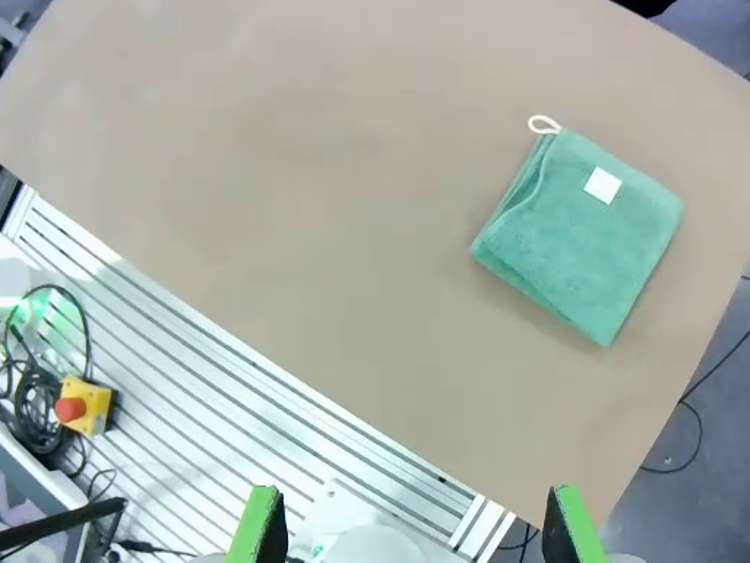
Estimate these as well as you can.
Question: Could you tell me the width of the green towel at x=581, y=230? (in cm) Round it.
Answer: About 17 cm.

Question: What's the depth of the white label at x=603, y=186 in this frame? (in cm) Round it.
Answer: About 51 cm from the camera.

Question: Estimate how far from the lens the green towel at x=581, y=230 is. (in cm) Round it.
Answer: I'd say 51 cm.

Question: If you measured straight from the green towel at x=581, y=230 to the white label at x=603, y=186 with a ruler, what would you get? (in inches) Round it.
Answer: I'd say 2 in.

